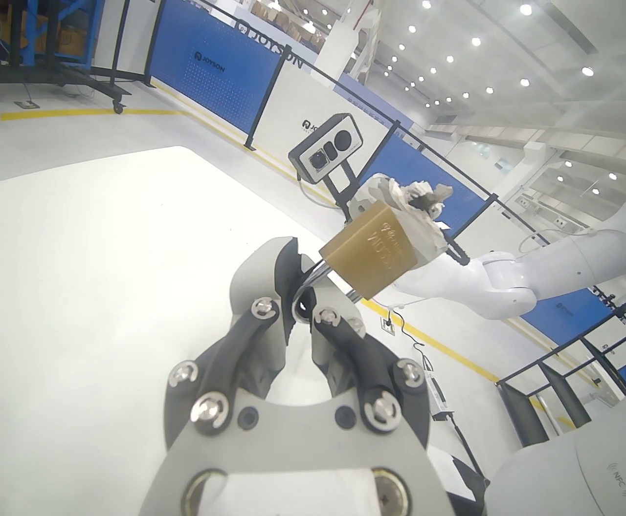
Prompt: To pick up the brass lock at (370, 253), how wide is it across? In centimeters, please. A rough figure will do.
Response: 4 centimeters

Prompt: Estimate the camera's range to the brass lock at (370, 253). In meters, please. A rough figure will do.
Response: 0.12 meters

